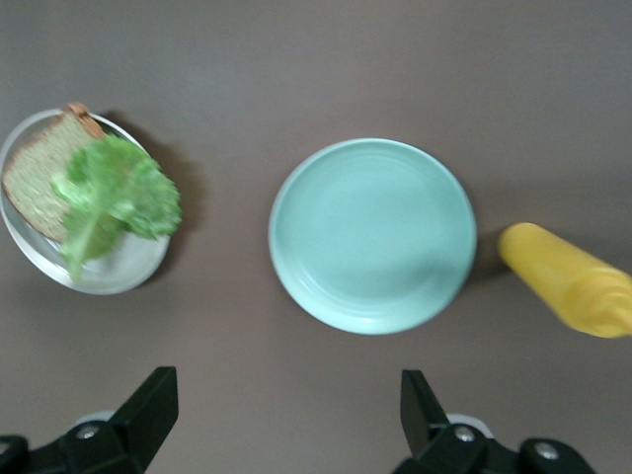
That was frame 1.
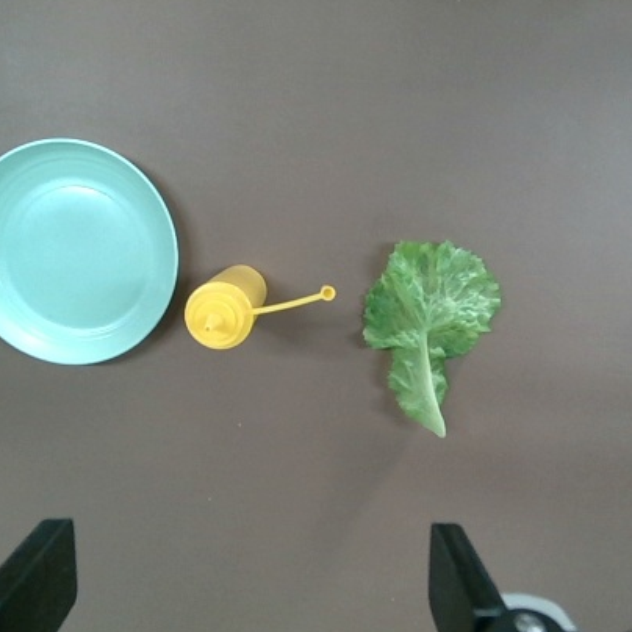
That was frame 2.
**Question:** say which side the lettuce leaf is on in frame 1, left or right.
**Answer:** left

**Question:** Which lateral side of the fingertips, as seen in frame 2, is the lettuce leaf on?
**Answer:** right

